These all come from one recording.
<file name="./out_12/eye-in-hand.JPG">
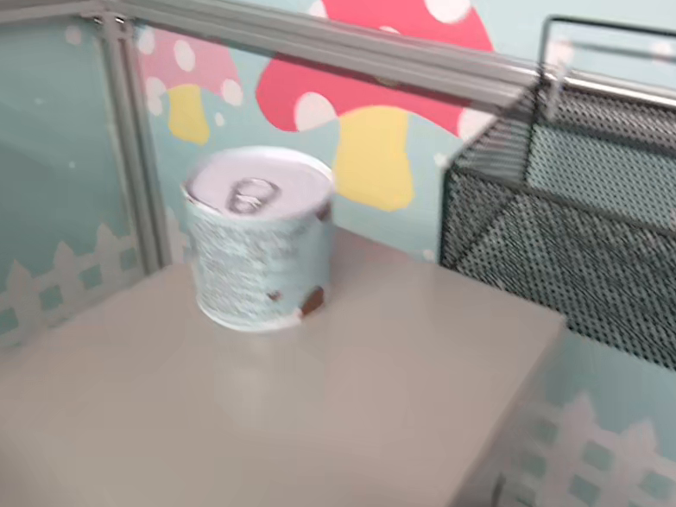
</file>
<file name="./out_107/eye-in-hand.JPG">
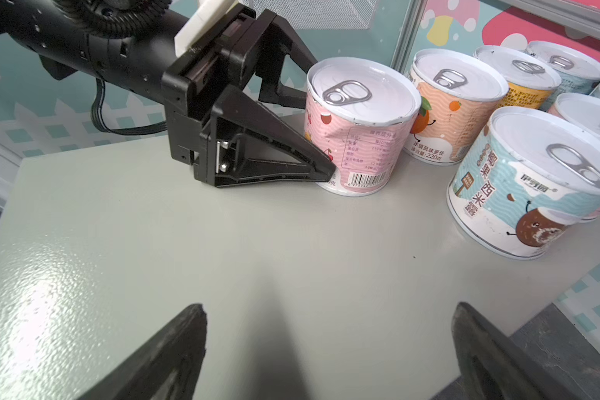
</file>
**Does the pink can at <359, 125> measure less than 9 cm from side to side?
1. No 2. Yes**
2

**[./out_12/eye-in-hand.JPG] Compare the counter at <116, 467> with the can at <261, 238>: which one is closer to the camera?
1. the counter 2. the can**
1

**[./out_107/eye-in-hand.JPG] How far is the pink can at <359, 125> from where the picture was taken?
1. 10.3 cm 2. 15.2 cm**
2

